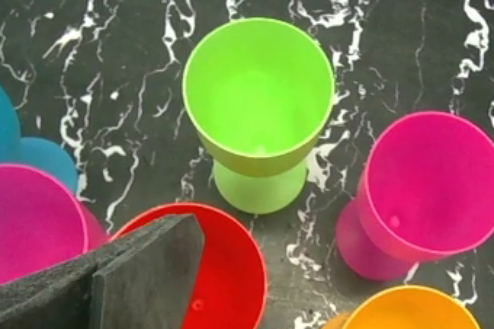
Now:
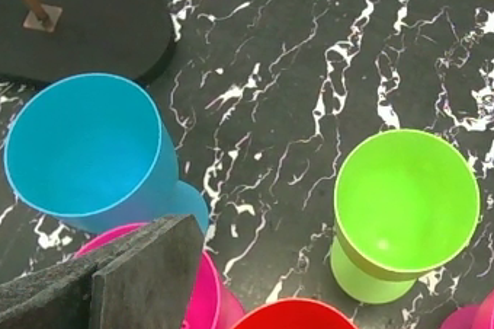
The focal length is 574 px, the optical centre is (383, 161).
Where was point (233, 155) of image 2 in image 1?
[86, 99]
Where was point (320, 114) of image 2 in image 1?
[171, 39]
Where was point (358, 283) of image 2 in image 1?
[247, 196]
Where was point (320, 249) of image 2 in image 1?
[202, 174]
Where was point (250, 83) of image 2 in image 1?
[87, 22]
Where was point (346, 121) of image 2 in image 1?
hidden
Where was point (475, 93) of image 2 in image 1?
out of view
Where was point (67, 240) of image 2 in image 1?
out of view
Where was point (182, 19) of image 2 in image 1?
out of view
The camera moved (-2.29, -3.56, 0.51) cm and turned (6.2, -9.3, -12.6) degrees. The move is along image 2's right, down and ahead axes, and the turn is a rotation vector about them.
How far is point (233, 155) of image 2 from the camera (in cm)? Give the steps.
In image 1: (86, 99)
Lens distortion: small
With the camera's turn undone = (86, 99) rotated by (-6.2, 9.3, 12.6) degrees = (210, 114)
Parallax in y = 114 - 155 = -41 px
Pixels from centre = 114 - 161 = -47 px
Depth = (focal length · move down - pixels from centre · move ahead) / parallax = (574 · (-3.56) - (-47) · 0.51) / (-41) = (-2043.44 - (-23.97)) / (-41) = -2019.47 / (-41) = 49.3 cm
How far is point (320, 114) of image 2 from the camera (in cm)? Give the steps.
In image 1: (171, 39)
Lens distortion: small
With the camera's turn undone = (171, 39) rotated by (-6.2, 9.3, 12.6) degrees = (297, 75)
Parallax in y = 75 - 114 = -39 px
Pixels from centre = 75 - 161 = -86 px
Depth = (focal length · move down - pixels from centre · move ahead) / parallax = (574 · (-3.56) - (-86) · 0.51) / (-39) = (-2043.44 - (-43.86)) / (-39) = -1999.58 / (-39) = 51.3 cm
